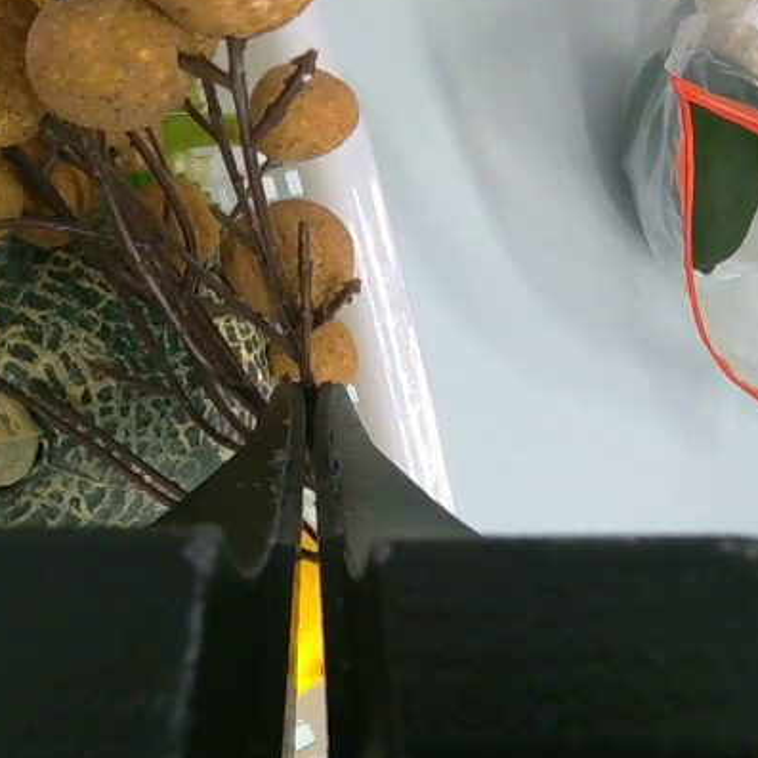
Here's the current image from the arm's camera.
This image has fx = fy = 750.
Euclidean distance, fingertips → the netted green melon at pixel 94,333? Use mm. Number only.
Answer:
49
